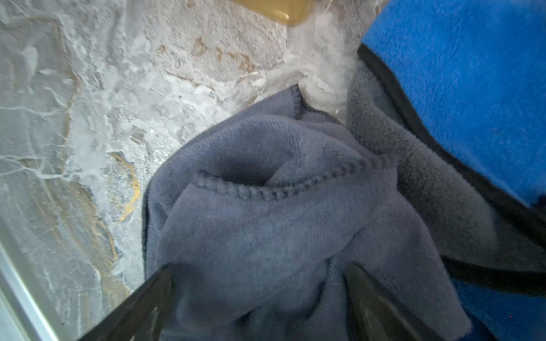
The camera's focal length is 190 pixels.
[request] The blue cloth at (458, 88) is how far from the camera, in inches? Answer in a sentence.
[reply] The range from the camera to the blue cloth at (458, 88) is 4.4 in.
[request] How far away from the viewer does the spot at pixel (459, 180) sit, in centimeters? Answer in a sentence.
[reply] The camera is separated from the spot at pixel (459, 180) by 9.7 cm.
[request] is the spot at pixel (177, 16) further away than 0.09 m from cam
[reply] yes
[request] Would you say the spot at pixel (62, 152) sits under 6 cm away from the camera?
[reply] no
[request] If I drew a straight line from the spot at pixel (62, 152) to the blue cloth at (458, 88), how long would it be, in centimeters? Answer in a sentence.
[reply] The Euclidean distance from the spot at pixel (62, 152) to the blue cloth at (458, 88) measures 28.8 cm.
